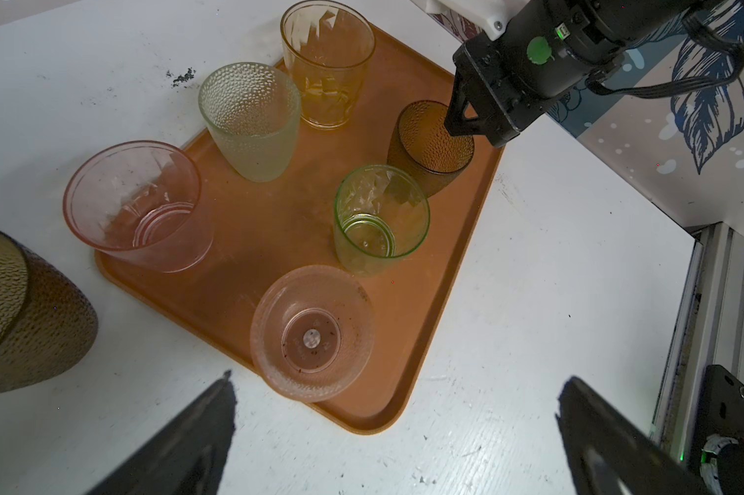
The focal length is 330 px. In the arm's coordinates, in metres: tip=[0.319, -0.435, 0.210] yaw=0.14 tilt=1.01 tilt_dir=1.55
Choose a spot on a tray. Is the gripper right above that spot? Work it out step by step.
Tray: pixel (271, 218)
Spot straight below the gripper: (330, 405)
Gap right in the image ≈ -0.065 m
Gap up in the image ≈ 0.140 m
Image right, in the arm's axes = (cos(yaw), sin(yaw)) = (cos(0.14), sin(0.14)) = (0.990, 0.140)
Image up, in the arm's axes = (-sin(yaw), cos(yaw)) = (-0.140, 0.990)
Move = gap right * image right + gap up * image up = -0.065 * (0.990, 0.140) + 0.140 * (-0.140, 0.990) = (-0.084, 0.130) m
New position = tip + move = (0.319, -0.435) + (-0.084, 0.130) = (0.235, -0.305) m
Distance to move = sqrt((-0.084)^2 + 0.130^2) = 0.155 m
Lined up (within 0.02 m)? 0.155 >= 0.02, so no
